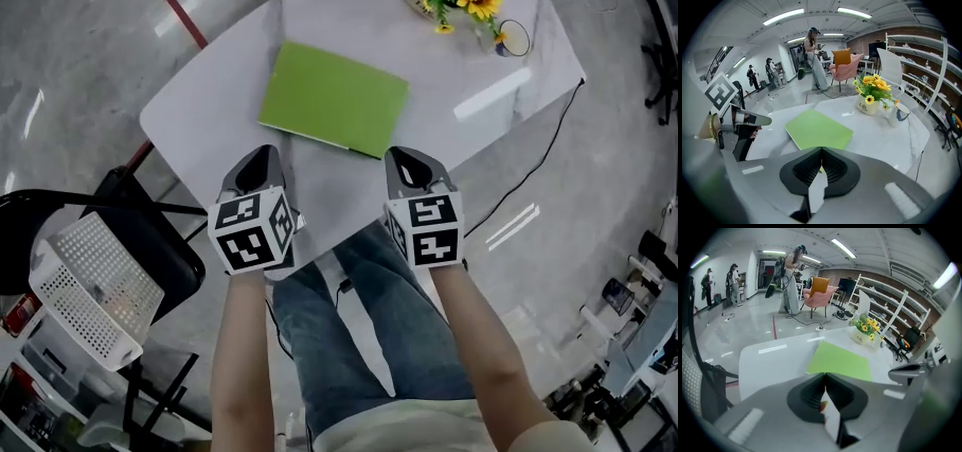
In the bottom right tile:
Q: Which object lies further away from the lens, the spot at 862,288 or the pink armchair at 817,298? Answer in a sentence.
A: Out of the spot at 862,288 and the pink armchair at 817,298, the one further from the camera is the spot at 862,288.
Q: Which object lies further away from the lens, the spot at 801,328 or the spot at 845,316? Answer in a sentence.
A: Out of the spot at 801,328 and the spot at 845,316, the one further from the camera is the spot at 845,316.
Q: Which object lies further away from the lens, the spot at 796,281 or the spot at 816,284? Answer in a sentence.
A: Out of the spot at 796,281 and the spot at 816,284, the one further from the camera is the spot at 796,281.
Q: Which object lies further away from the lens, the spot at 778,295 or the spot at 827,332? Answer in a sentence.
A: Out of the spot at 778,295 and the spot at 827,332, the one further from the camera is the spot at 778,295.
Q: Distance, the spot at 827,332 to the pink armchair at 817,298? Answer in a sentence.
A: The distance separating the spot at 827,332 and the pink armchair at 817,298 is roughly 1.23 metres.
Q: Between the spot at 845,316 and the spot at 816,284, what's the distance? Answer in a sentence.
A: Measured point to point, the spot at 845,316 and the spot at 816,284 are 1.79 metres apart.
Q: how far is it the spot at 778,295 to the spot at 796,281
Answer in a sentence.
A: Taking depth into account, the spot at 778,295 and the spot at 796,281 are 1.54 metres apart.
